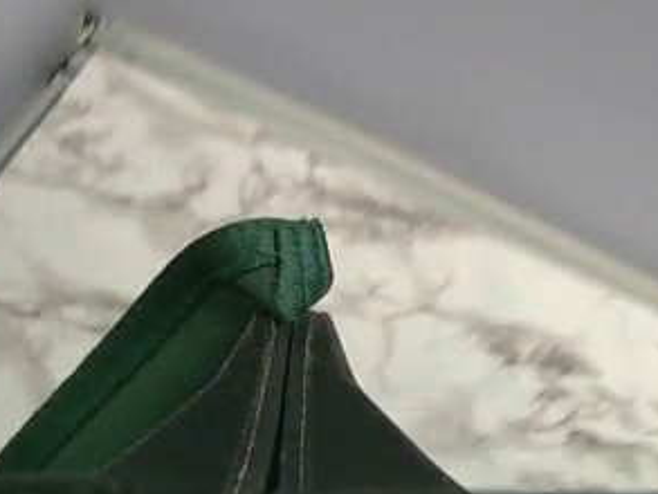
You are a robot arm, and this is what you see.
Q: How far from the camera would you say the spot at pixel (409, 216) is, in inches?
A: roughly 25.7in
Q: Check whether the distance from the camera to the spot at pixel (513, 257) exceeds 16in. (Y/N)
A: Y
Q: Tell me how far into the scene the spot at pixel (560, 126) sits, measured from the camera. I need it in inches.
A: roughly 23.4in
